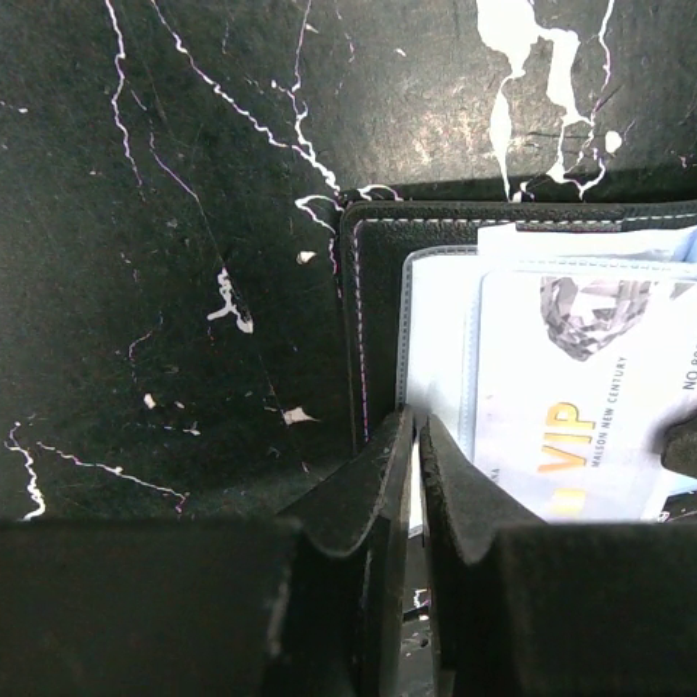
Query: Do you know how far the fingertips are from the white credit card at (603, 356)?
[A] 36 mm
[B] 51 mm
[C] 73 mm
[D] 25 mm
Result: B
